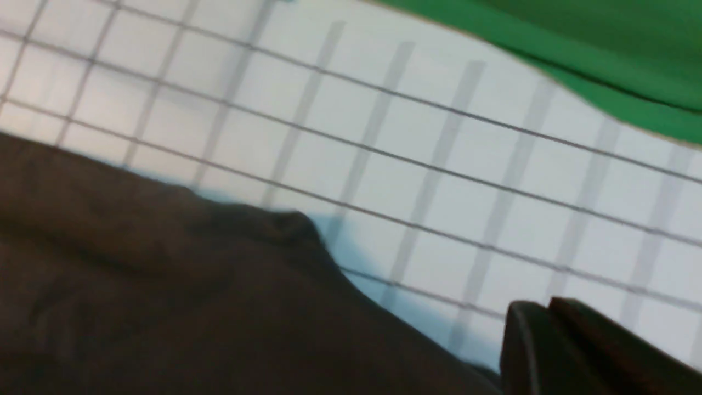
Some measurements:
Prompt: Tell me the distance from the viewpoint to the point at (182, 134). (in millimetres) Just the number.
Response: 307

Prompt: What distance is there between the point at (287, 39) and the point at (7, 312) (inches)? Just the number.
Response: 9.2

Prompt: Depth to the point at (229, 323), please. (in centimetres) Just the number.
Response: 29.9

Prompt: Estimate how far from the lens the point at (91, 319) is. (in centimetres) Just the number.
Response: 29.9

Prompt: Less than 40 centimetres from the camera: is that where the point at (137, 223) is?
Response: Yes.

